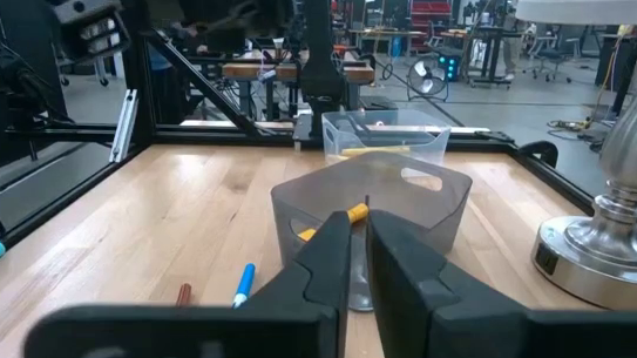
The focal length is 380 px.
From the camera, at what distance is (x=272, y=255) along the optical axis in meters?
0.417

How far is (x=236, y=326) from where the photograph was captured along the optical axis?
3.5 centimetres

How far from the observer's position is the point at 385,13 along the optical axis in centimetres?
407.1

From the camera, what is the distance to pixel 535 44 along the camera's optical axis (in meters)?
4.549

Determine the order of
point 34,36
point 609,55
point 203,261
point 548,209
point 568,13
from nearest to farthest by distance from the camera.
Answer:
point 568,13, point 203,261, point 548,209, point 34,36, point 609,55

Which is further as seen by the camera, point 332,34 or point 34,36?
point 34,36

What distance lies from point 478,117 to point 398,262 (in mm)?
3565

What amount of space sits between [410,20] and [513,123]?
1716 millimetres

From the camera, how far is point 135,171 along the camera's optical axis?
0.622 m

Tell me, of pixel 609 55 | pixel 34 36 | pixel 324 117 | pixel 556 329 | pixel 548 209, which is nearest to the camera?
pixel 556 329

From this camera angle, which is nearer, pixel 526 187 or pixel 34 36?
pixel 526 187

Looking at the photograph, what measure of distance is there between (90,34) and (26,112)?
0.809m

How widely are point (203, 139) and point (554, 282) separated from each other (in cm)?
63.3

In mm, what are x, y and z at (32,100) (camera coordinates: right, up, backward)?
(-634, 174, -828)

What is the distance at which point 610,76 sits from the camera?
3.405m

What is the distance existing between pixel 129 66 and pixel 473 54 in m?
4.303

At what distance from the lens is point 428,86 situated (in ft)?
13.209

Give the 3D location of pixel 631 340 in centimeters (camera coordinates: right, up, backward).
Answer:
(2.8, -1.5, -3.4)

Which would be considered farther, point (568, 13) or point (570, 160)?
point (570, 160)

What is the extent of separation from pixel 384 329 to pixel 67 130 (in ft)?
3.160

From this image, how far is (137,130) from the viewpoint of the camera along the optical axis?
726 mm

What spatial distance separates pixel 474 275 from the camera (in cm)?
39.8

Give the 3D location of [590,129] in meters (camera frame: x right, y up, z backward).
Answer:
(2.299, 0.417, -3.149)
